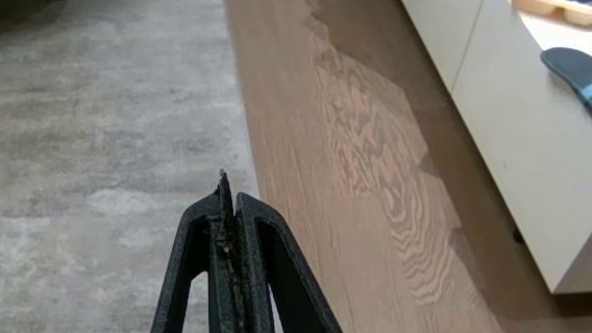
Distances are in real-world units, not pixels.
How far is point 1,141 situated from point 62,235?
0.365 m

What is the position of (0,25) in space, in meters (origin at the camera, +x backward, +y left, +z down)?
(-1.955, 0.881, -0.424)

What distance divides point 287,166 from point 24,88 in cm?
74.0

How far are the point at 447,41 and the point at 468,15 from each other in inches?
4.89

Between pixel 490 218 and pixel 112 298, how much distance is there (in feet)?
2.768

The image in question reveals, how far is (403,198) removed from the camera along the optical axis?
5.228 feet

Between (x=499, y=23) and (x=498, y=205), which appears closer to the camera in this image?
(x=499, y=23)

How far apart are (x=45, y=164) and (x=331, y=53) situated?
34.42 inches

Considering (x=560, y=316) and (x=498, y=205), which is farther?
(x=498, y=205)

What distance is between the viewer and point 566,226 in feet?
4.078

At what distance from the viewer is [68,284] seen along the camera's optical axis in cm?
130.0

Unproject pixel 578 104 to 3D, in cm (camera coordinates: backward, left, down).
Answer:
(-121.3, -44.6, -9.3)

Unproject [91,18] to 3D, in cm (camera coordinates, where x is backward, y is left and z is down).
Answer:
(-202.2, 61.9, -44.5)

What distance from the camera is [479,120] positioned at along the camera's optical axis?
156.7 centimetres

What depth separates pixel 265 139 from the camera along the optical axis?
169.7 centimetres

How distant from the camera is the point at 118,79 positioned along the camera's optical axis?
71.57 inches

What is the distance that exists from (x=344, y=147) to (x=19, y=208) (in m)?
0.784

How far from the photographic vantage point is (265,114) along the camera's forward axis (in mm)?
1767

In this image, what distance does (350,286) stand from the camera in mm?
1388

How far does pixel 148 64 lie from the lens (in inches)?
73.96
